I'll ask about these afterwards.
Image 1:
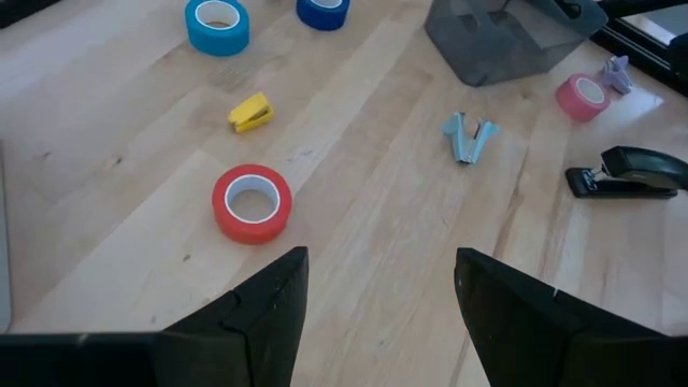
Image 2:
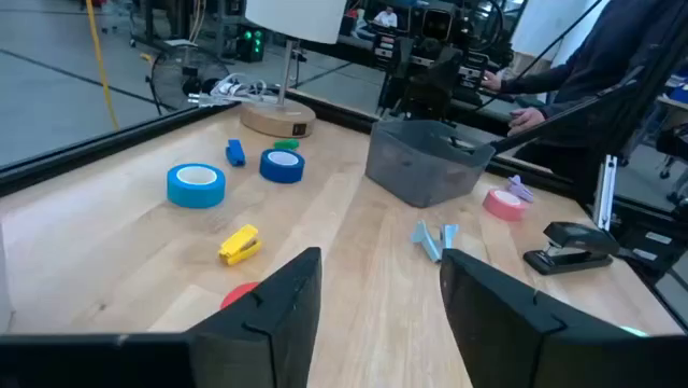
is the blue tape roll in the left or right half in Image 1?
left
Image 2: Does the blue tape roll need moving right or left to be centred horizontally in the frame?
right
